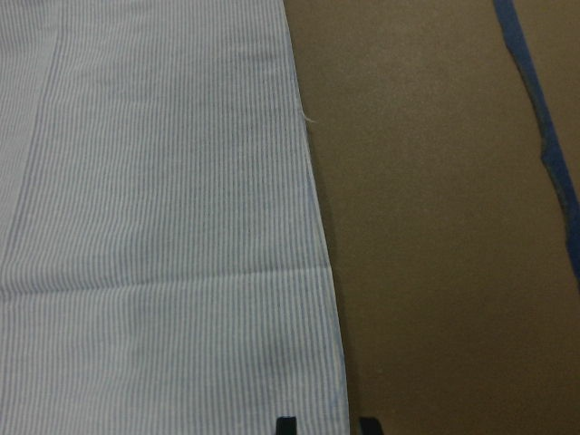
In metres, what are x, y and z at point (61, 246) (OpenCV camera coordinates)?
(-0.116, 0.015, 0.212)

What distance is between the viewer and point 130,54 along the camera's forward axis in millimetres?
252

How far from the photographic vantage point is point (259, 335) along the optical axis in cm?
18.0

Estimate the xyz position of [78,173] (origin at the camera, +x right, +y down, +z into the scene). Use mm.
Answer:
(-116, -23, 228)

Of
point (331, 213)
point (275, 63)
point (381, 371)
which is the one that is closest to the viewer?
point (381, 371)

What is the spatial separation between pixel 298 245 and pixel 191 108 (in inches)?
3.97

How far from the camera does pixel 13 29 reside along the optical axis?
279 millimetres

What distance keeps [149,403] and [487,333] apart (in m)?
0.142

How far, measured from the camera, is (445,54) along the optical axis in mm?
216

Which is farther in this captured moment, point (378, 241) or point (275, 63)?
point (275, 63)

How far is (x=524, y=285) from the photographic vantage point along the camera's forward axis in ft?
0.560

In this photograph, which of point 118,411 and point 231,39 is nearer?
point 118,411

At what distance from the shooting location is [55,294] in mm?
204

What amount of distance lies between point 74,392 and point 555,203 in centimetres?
22.7

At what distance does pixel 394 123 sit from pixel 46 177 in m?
0.188

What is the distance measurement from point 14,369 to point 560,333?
23.7cm

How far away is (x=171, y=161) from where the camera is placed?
0.220m

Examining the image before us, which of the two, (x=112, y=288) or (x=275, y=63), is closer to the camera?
(x=112, y=288)

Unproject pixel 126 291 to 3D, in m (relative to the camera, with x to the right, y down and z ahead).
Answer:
(-0.078, 0.036, 0.198)

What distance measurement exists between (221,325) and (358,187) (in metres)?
0.089

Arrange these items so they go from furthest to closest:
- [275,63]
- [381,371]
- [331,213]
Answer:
[275,63], [331,213], [381,371]

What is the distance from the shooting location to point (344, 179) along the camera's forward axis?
7.90 inches

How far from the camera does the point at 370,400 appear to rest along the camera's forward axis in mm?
166
